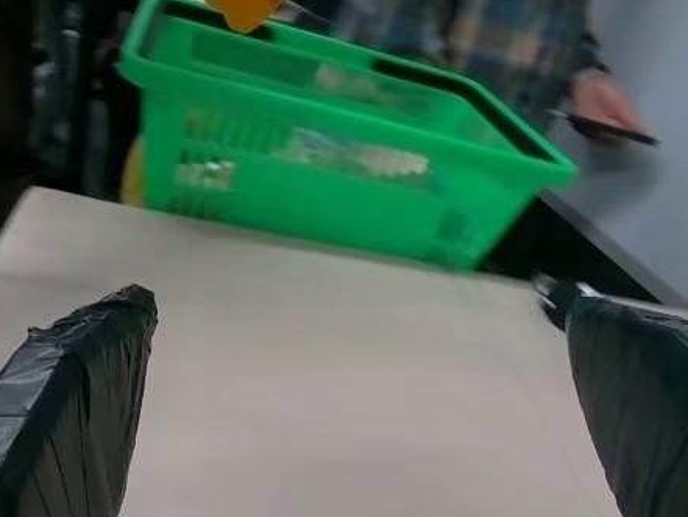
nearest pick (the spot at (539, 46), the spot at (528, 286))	The spot at (528, 286).
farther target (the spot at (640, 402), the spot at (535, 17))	The spot at (535, 17).
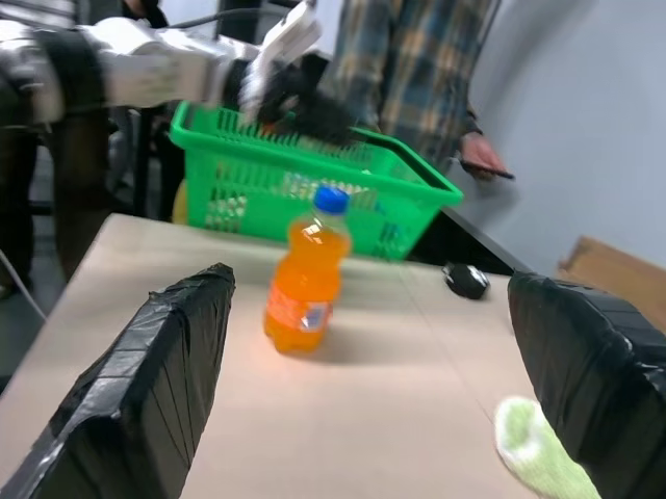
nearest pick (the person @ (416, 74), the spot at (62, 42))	The spot at (62, 42).
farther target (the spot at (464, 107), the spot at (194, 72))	The spot at (464, 107).
